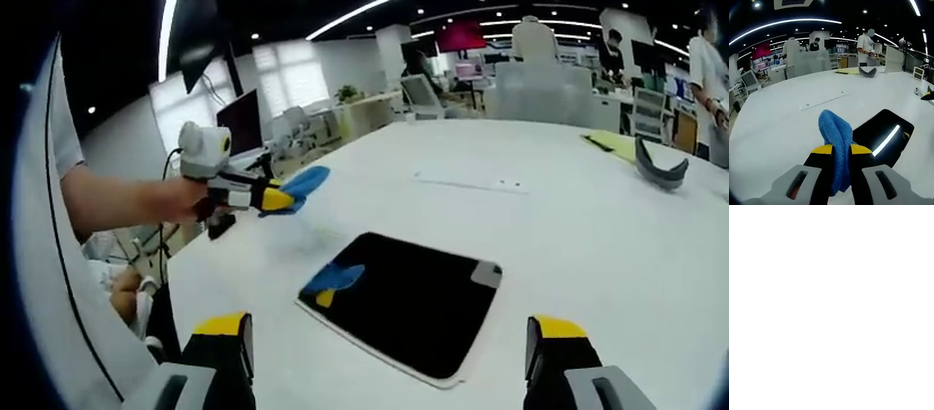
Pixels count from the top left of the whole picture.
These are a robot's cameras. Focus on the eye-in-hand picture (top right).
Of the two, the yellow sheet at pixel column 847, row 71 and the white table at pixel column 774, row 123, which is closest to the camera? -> I'd say the white table.
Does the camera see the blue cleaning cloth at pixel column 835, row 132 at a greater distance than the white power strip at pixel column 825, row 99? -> No.
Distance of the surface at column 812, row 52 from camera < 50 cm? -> No.
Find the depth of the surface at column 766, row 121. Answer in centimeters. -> Approximately 31.0 cm.
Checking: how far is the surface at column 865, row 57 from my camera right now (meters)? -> Somewhere near 1.401 m.
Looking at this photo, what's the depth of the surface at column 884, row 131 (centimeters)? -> That's 23.5 cm.
